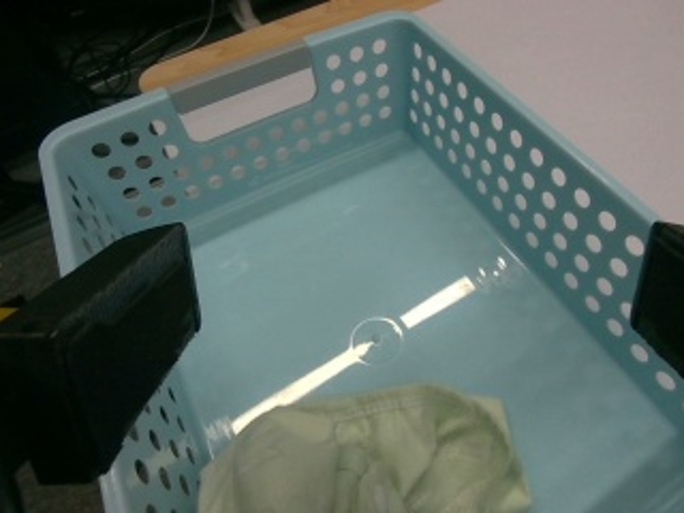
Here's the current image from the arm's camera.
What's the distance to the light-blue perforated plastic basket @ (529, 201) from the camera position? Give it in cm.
about 23.0 cm

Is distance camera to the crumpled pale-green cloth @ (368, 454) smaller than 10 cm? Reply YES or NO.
NO

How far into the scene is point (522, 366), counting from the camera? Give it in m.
about 0.224 m

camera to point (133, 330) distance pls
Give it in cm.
about 7.4 cm

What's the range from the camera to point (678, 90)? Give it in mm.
about 332 mm

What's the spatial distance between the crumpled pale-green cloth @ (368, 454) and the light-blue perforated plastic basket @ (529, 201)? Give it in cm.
about 14.4 cm

